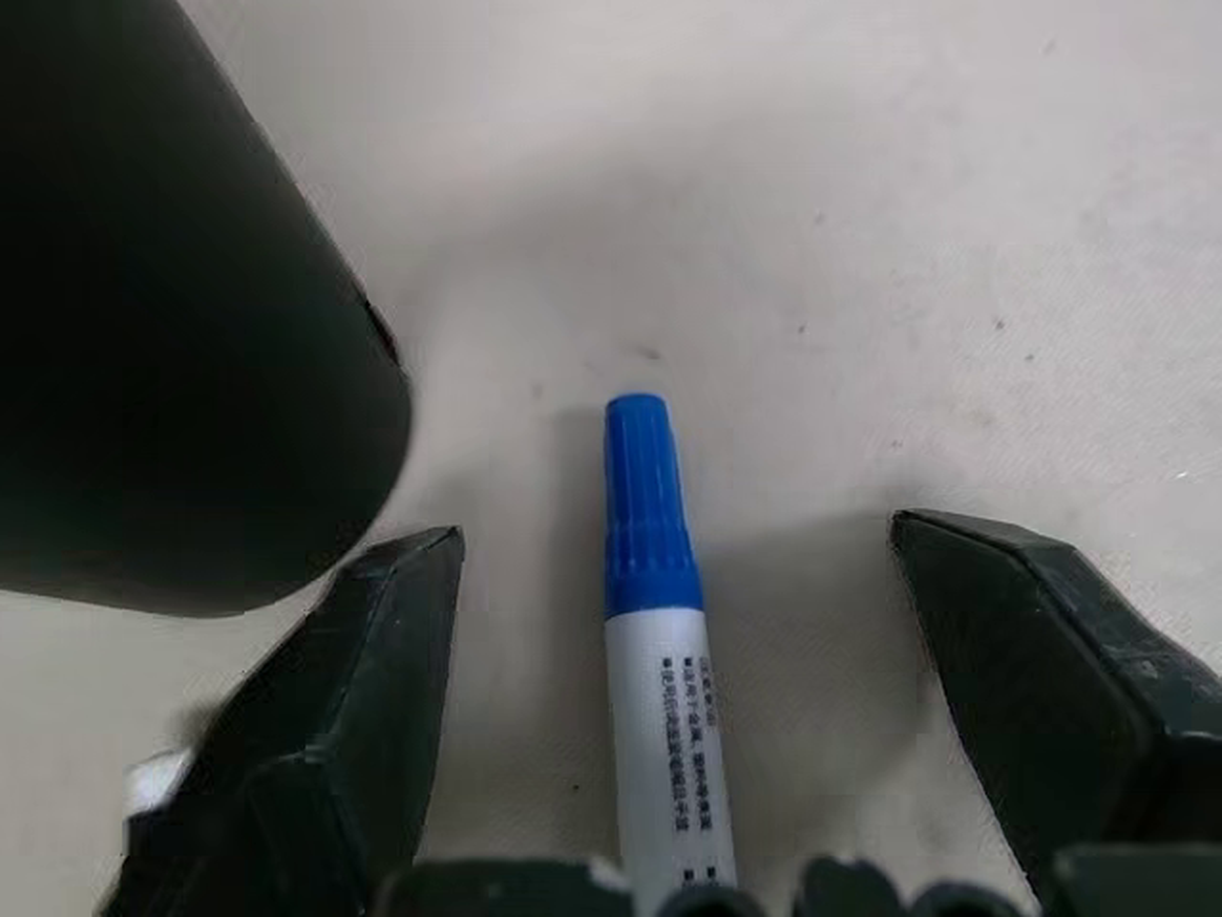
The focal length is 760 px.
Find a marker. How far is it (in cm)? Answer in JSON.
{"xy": [676, 841], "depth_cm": 8.6}
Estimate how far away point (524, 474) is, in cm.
11.8
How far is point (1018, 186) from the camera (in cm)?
12.8
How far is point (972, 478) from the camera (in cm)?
11.0
